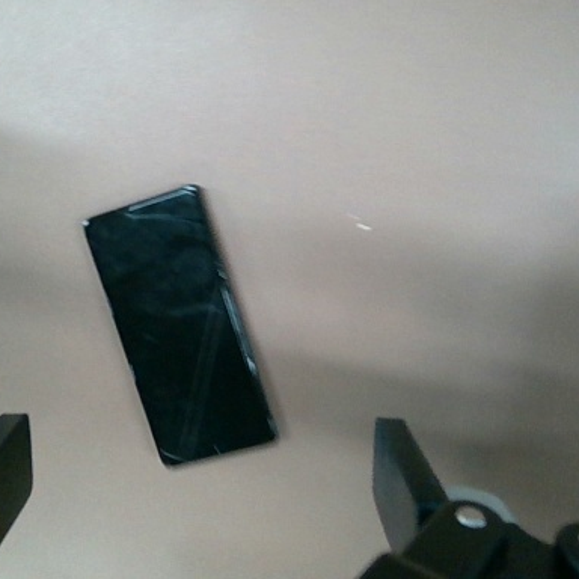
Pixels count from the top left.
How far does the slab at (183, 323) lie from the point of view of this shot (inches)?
~13.6 in
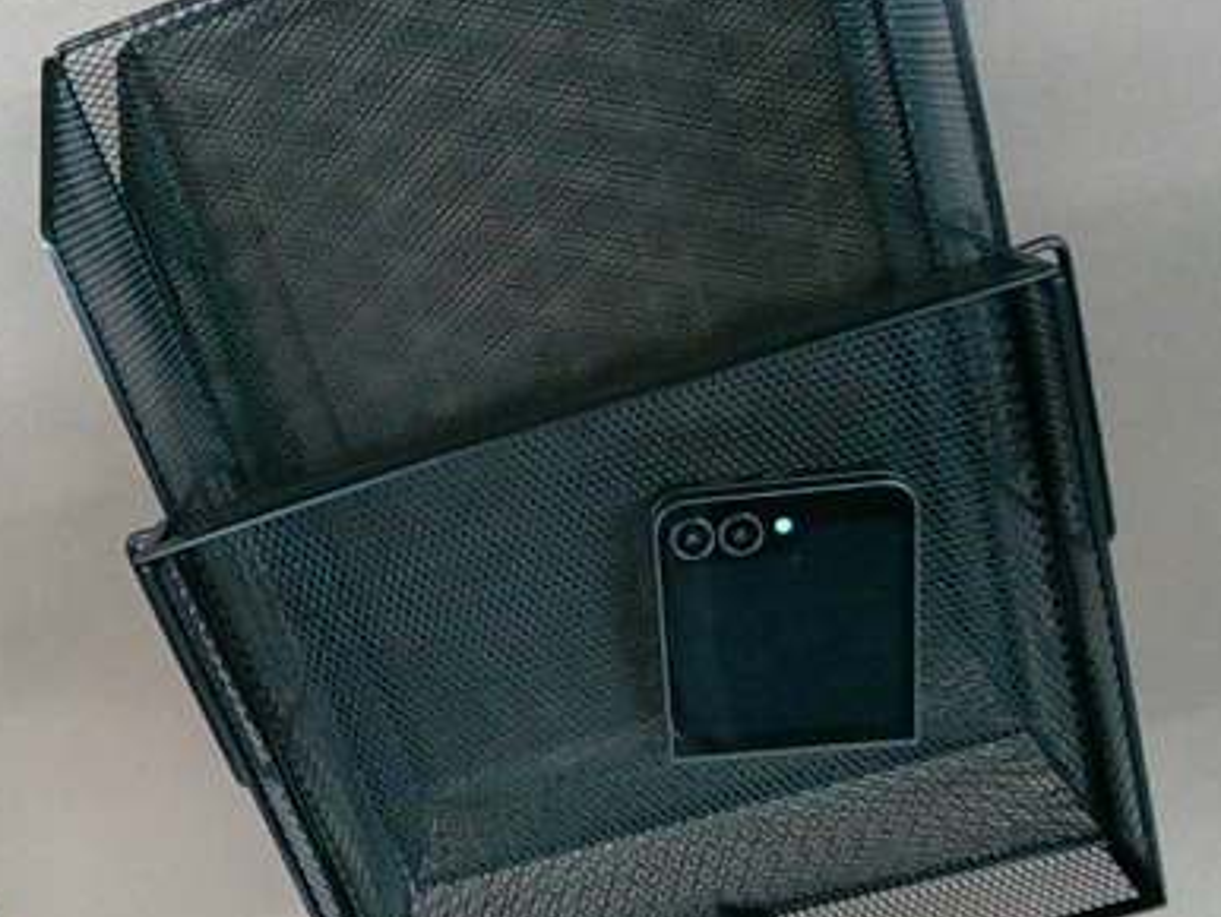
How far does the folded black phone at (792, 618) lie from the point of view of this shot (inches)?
~13.4 in
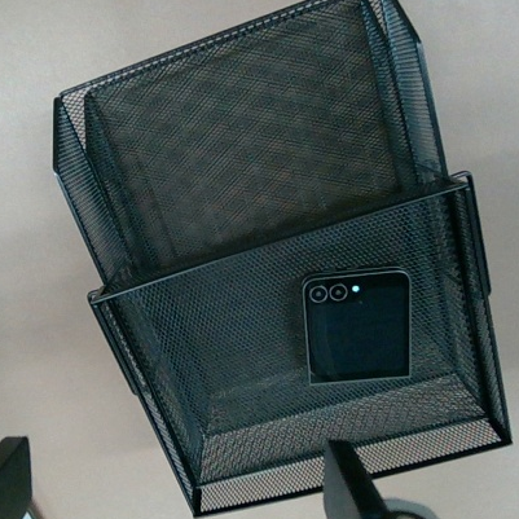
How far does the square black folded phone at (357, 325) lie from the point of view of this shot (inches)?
~13.4 in
